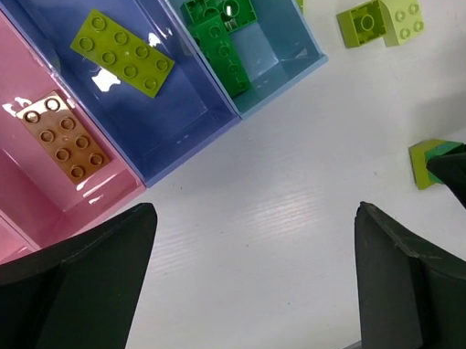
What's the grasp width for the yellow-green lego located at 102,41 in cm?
3.0 centimetres

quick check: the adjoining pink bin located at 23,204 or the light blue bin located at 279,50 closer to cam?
the adjoining pink bin

